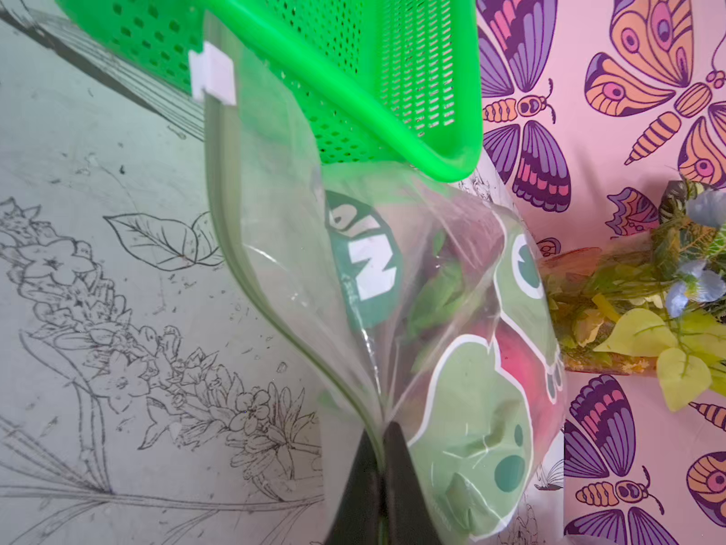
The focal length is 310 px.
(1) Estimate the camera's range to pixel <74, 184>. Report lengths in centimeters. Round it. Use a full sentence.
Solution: The distance from the camera to pixel <74, 184> is 14 centimeters.
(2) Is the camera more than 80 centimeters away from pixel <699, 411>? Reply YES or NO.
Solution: NO
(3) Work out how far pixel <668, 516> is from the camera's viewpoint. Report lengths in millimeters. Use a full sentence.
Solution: Pixel <668, 516> lies at roughly 382 millimeters from the camera.
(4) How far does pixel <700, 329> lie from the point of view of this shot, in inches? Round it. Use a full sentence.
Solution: Pixel <700, 329> appears at a camera distance of 10 inches.
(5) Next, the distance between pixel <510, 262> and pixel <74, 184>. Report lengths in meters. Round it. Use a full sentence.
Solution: A string stretched from pixel <510, 262> to pixel <74, 184> would measure 0.22 meters.
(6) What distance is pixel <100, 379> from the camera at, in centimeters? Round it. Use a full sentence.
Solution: Pixel <100, 379> lies at roughly 14 centimeters from the camera.
